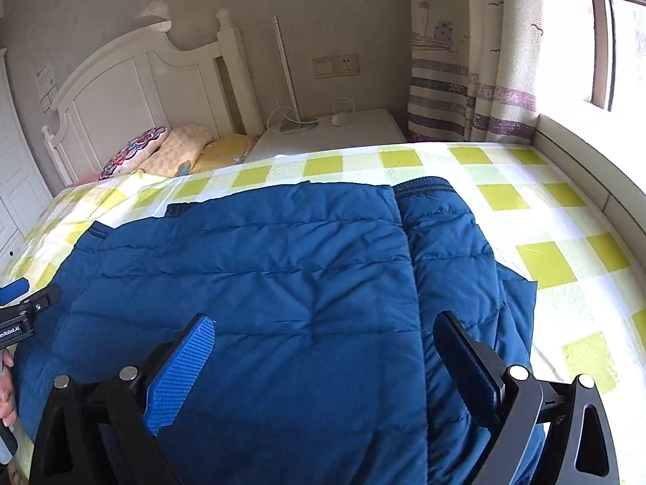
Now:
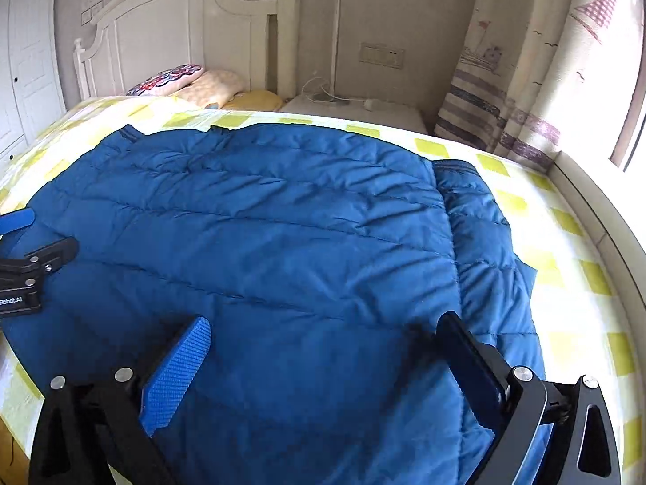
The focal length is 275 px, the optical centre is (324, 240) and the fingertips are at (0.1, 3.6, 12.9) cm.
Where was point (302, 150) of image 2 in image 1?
[245, 227]
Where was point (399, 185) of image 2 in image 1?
[352, 243]
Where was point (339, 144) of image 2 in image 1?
[283, 207]
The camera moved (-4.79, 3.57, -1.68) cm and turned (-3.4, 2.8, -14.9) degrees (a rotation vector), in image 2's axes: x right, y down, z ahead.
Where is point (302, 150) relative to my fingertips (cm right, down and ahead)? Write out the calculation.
Same point in image 1: (245, 227)
Lens distortion: small
Corrected for the turn = (245, 227) rotated by (3.4, -2.8, 14.9) degrees = (238, 188)
Disparity in x = 238 − 302 = -64 px
Pixels from centre = 238 − 324 = -86 px
Depth = (focal length × move right − pixels from centre × move ahead) / disparity = (275 × (-4.79) − (-86) × (-1.68)) / (-64) = (-1317.25 − 144.48) / (-64) = -1461.73 / (-64) = 22.8 cm
Right of the camera ≈ -1.9 cm
Down from the camera ≈ -7.8 cm
Offset = (right, down, depth) − fingertips = (-1.9, -7.8, 22.8) − (0.1, 3.6, 12.9) = (-2.0, -11.4, 9.9) cm
Between the fingers? no
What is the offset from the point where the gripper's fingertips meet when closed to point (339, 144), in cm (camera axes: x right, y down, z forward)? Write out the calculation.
Same point in image 1: (283, 207)
Lens distortion: small
Corrected for the turn = (283, 207) rotated by (3.4, -2.8, 14.9) degrees = (281, 179)
Disparity in x = 281 − 339 = -58 px
Pixels from centre = 281 − 324 = -43 px
Depth = (focal length × move right − pixels from centre × move ahead) / disparity = (275 × (-4.79) − (-43) × (-1.68)) / (-58) = (-1317.25 − 72.24) / (-58) = -1389.49 / (-58) = 24.0 cm
Right of the camera ≈ 1.4 cm
Down from the camera ≈ -8.7 cm
Offset = (right, down, depth) − fingertips = (1.4, -8.7, 24.0) − (0.1, 3.6, 12.9) = (1.3, -12.3, 11.1) cm
Between the fingers? no
